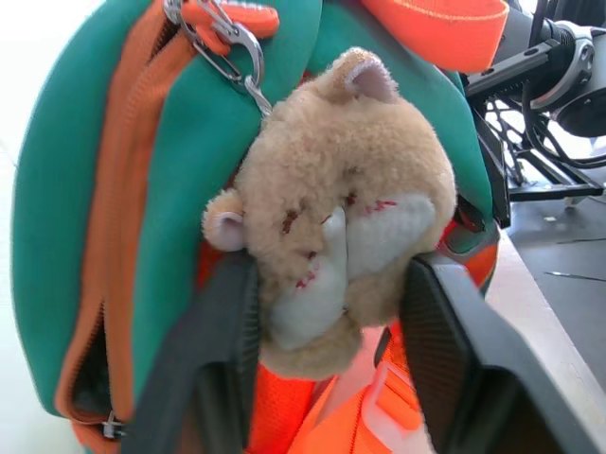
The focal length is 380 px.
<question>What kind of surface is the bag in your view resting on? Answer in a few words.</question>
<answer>a pale, light-coloured surface</answer>
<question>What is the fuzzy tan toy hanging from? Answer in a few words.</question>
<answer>a metal clasp on the bag</answer>
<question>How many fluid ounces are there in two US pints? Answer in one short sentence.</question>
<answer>Two US pints equal 32 US fluid ounces.</answer>
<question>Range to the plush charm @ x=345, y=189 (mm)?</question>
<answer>roughly 83 millimetres</answer>
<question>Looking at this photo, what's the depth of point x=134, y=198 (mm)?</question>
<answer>roughly 96 millimetres</answer>
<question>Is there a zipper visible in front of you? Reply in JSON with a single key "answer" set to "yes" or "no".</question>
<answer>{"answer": "yes"}</answer>
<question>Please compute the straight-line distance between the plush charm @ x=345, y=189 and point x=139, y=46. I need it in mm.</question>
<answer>roughly 64 millimetres</answer>
